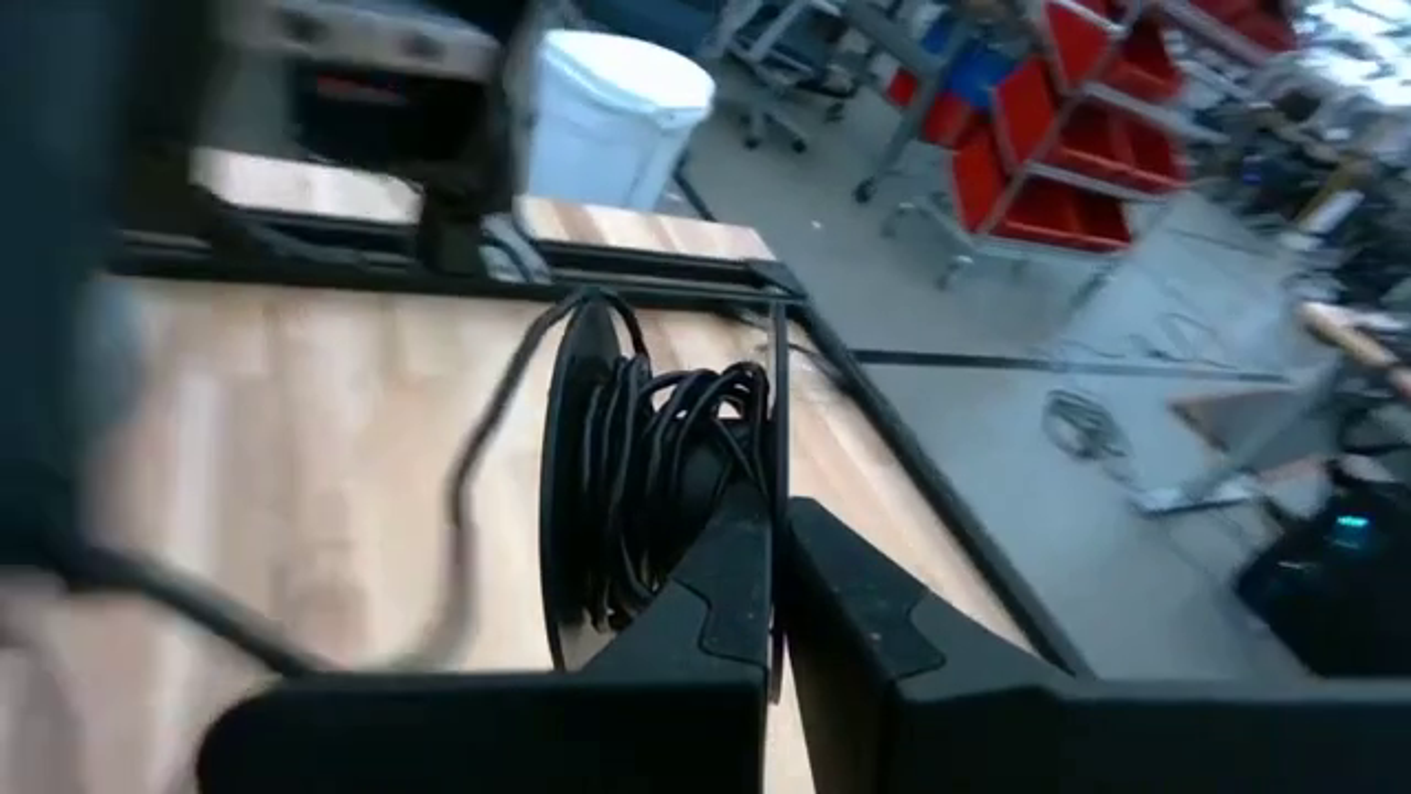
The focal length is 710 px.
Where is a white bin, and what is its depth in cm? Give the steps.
Position in the image: (625, 95)
Endpoints: (536, 111), (692, 129)
Size in pixels = √((692 - 536)² + (129 - 111)²) = 157 px
True size ≈ 37.7 cm
Distance = focal length · true size / size in pixels = 710 · 37.7 / 157 = 170.5 cm
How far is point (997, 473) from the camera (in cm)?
221.6
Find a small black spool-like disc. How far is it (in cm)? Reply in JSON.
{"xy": [589, 349], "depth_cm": 12.4}
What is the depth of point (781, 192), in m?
3.206
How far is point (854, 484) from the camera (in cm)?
60.5
